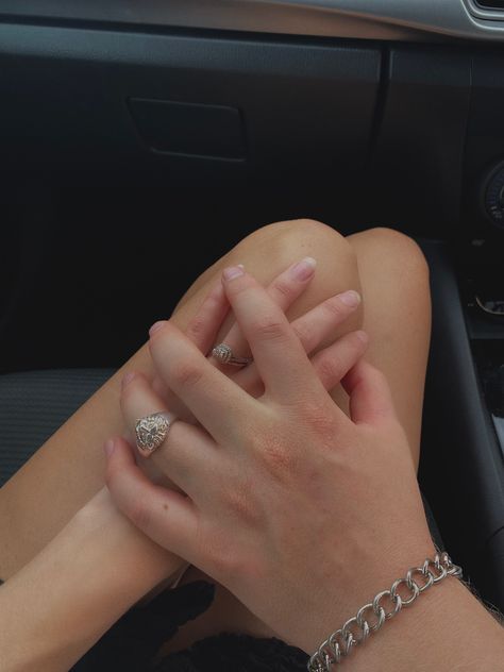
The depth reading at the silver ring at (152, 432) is 42 centimeters.
